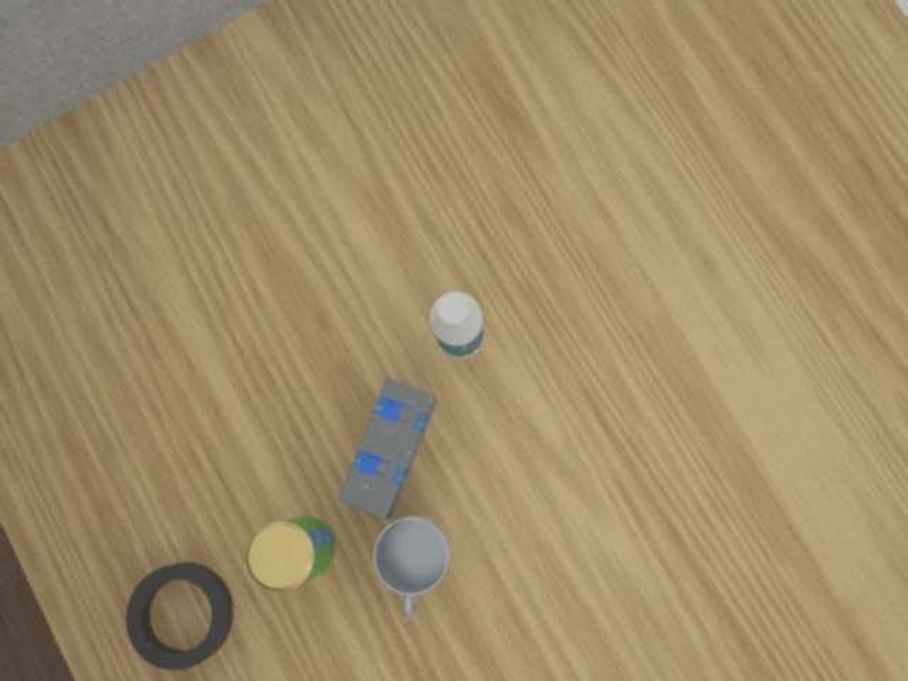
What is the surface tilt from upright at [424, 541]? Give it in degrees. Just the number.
90
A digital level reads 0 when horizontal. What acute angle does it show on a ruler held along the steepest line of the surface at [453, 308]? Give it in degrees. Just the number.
0
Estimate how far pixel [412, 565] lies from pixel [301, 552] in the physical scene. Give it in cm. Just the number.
15.0
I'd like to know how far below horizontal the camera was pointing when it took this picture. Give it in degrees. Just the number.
80
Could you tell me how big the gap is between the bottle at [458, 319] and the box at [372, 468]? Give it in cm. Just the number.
5.1
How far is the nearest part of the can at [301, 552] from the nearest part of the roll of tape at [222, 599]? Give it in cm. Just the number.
6.3
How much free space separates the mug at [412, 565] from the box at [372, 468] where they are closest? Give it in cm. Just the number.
0.8
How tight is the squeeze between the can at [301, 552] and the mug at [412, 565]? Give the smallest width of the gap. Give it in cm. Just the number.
5.2
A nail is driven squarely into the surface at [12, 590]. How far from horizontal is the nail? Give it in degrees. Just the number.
0
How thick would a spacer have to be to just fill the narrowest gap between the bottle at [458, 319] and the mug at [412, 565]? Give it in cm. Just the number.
17.7
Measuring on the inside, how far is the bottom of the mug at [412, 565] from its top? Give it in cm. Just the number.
7.1
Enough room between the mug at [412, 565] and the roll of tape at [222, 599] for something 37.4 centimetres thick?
No
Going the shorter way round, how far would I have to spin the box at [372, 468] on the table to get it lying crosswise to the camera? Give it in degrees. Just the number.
69
